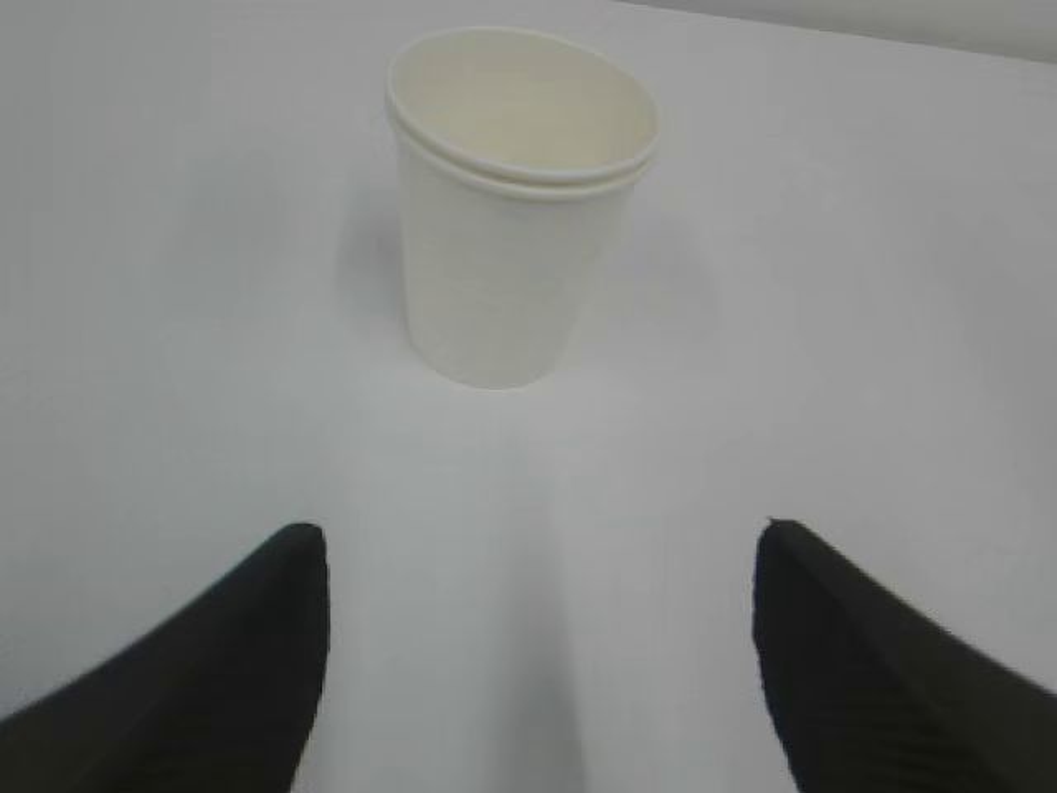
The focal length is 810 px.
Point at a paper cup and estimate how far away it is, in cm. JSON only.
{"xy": [526, 136], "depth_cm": 25.5}
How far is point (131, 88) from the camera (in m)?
0.343
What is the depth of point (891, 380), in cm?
29.4
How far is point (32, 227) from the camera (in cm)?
27.6
